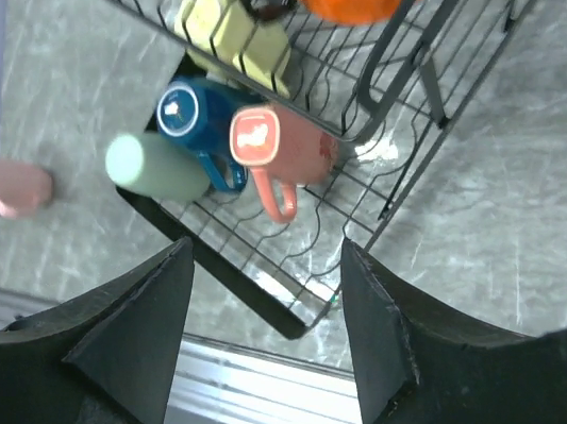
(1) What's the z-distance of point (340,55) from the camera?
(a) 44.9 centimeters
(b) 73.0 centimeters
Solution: a
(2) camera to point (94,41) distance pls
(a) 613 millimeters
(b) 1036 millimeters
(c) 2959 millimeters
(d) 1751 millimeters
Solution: a
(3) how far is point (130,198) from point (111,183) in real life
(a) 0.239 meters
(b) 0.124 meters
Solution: b
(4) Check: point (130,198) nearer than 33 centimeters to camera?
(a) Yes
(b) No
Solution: b
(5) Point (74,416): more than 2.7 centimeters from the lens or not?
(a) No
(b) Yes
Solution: b
